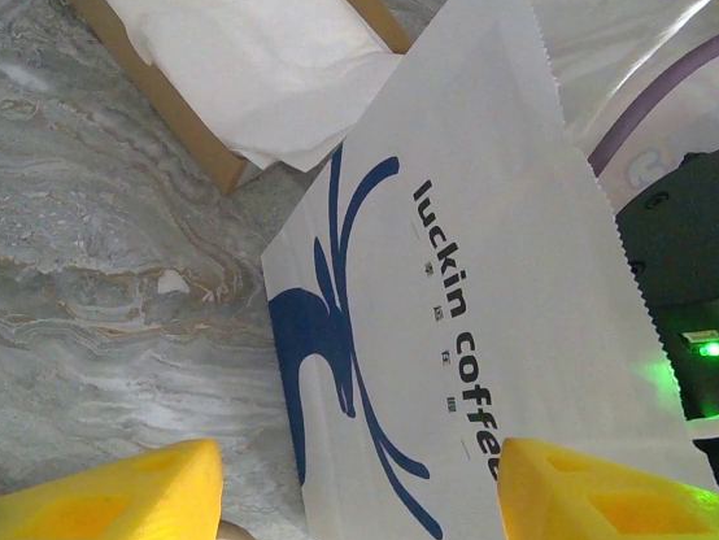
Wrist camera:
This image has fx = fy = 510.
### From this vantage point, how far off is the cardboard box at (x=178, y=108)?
Close to 364 mm.

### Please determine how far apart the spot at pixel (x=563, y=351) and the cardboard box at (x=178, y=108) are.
roughly 323 mm

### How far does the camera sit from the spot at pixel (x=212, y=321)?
The camera is 365 mm from the spot at pixel (x=212, y=321).

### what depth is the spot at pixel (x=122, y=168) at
The depth is 369 mm.

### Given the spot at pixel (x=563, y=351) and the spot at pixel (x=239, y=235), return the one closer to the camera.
the spot at pixel (x=563, y=351)

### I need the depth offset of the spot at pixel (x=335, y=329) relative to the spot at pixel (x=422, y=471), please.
Close to 56 mm.

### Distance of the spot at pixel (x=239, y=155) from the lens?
It's about 351 mm away.

